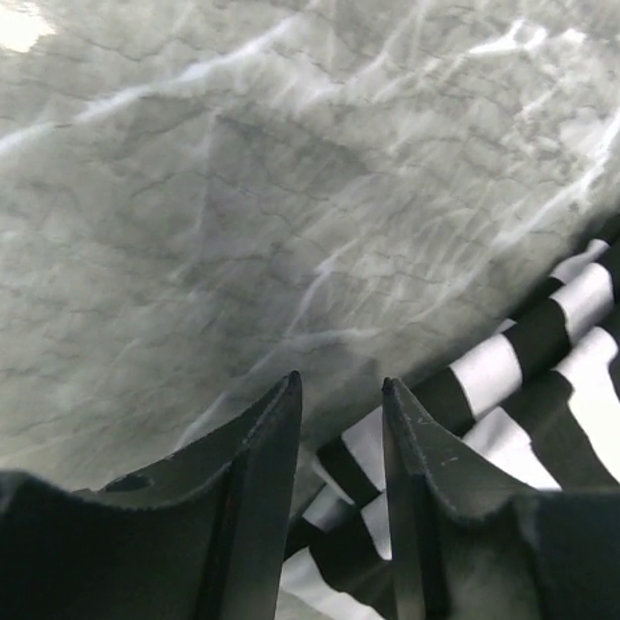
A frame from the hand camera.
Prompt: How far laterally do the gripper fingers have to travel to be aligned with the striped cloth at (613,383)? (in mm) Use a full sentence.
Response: The left/right displacement of the striped cloth relative to the tool tip is 92 mm to the right.

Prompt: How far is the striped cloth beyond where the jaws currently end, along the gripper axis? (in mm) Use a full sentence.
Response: The remaining forward travel before the fingers are even with the striped cloth is 18 mm.

